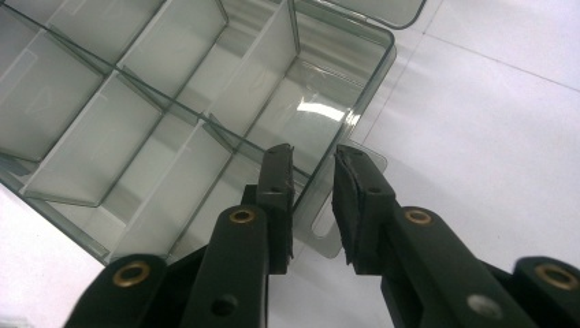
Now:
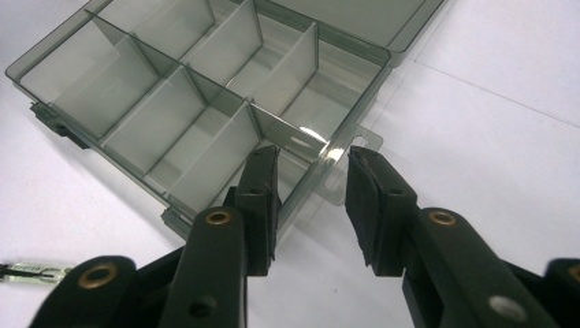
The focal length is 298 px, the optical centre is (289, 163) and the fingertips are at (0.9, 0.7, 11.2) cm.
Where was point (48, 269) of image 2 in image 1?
out of view
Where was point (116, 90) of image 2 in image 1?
[48, 100]
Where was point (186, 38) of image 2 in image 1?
[131, 23]
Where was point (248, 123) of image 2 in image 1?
[211, 142]
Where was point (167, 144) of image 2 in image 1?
[121, 163]
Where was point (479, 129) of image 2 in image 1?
[508, 122]
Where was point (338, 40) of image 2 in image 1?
[322, 13]
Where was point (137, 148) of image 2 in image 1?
[84, 170]
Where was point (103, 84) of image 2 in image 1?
[25, 95]
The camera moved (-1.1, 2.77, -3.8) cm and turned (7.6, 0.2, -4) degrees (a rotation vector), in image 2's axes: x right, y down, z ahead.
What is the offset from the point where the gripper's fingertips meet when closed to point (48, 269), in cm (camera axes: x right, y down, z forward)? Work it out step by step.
In image 1: out of view, so can't triangulate
Estimated depth ≈ 16.6 cm
Right of the camera = (x - centre x) × depth / focal length = (48 - 289) × 16.6 / 298 = -13.4 cm
Down from the camera = (y - centre y) × depth / focal length = (269 - 163) × 16.6 / 298 = 5.9 cm
From the fingertips = (right, down, depth) - fingertips = (-13.4, 5.9, 16.6) - (0.9, 0.7, 11.2) = (-14.3, 5.2, 5.4) cm
Between the fingers? no
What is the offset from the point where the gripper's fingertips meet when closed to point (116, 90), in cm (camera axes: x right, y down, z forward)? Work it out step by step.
In image 1: (48, 100)
Lens distortion: small
Without the rotation = (48, 100) rotated by (-7.6, -0.2, 4) degrees = (55, 124)
Shift in x = 55 - 116 = -61 px
Pixels from centre = 55 - 289 = -234 px
Depth = (focal length × move right - pixels from centre × move ahead) / shift = (298 × (-1.1) - (-234) × (-3.8)) / (-61) = (-327.8 - 889.2) / (-61) = -1217 / (-61) = 20.0 cm
Right of the camera = (x - centre x) × depth / focal length = (116 - 289) × 20.0 / 298 = -11.6 cm
Down from the camera = (y - centre y) × depth / focal length = (90 - 163) × 20.0 / 298 = -4.9 cm
From the fingertips = (right, down, depth) - fingertips = (-11.6, -4.9, 20.0) - (0.9, 0.7, 11.2) = (-12.5, -5.6, 8.8) cm
Between the fingers? no
